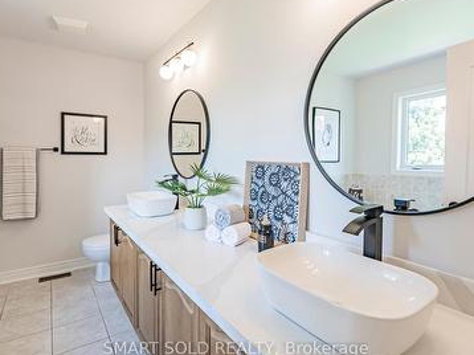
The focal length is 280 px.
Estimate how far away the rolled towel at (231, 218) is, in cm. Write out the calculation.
Opposite edges: (213, 221), (243, 209)
Physical span: about 18.6 cm
Span in the image = sqrt((243 - 213)^2 + (221 - 209)^2) = 32 px
Depth = focal length * physical span / span in the image = 280 * 18.6 / 32 = 162.8 cm
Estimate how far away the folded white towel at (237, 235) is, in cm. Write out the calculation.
Opposite edges: (221, 234), (250, 234)
Physical span: about 16.0 cm
Span in the image = 250 - 221 = 29 px
Depth = focal length * physical span / span in the image = 280 * 16.0 / 29 = 154.5 cm
